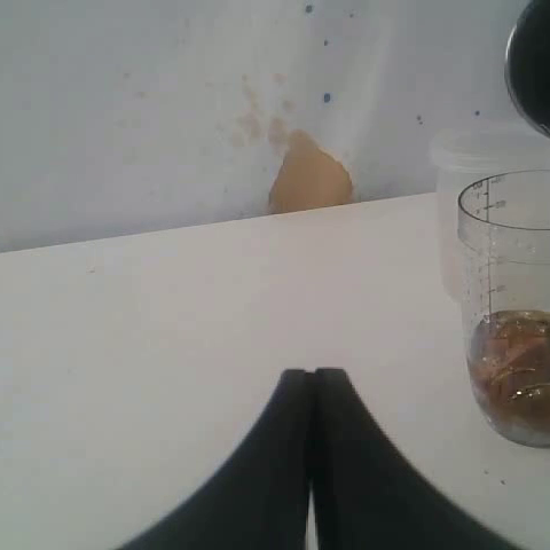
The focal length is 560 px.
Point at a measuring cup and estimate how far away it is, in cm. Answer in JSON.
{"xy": [541, 311], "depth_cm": 29.3}
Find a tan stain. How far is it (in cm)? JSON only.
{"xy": [308, 178], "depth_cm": 72.1}
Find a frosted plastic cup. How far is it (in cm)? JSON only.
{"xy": [470, 160], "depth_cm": 41.7}
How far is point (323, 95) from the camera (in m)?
0.675
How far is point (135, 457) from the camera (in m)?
0.378
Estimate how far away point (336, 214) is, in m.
0.690
